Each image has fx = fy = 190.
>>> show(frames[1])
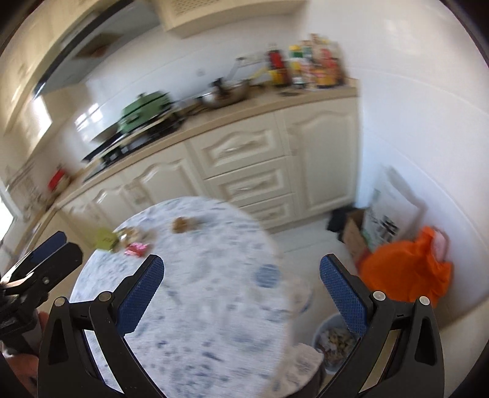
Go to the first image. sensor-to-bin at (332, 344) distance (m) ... 0.55
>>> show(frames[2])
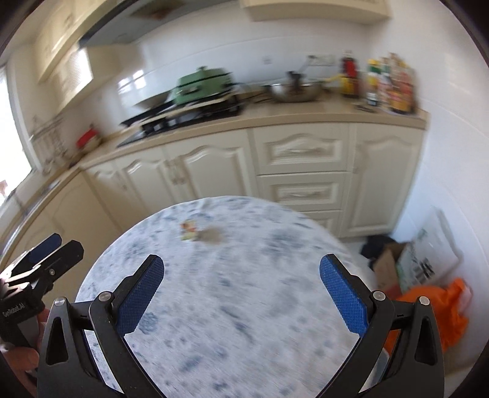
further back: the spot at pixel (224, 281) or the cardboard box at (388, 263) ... cardboard box at (388, 263)
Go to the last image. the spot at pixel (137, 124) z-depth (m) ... 0.87
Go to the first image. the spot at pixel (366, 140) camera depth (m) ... 0.73
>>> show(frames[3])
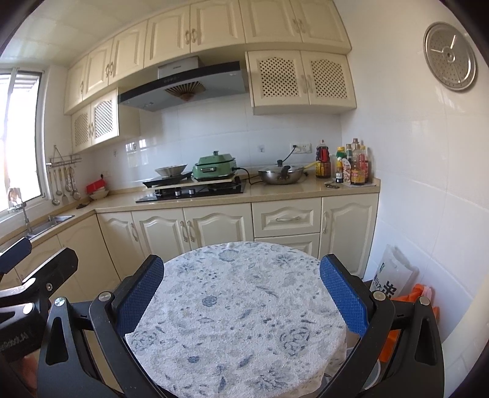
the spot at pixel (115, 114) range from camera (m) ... 1.22
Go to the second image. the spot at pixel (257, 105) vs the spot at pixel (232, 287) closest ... spot at pixel (232, 287)
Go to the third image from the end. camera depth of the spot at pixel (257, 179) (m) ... 0.91
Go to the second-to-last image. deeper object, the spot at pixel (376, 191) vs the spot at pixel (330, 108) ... spot at pixel (376, 191)
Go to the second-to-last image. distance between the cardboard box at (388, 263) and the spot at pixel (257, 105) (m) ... 1.01
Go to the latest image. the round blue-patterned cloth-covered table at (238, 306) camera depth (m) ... 0.38
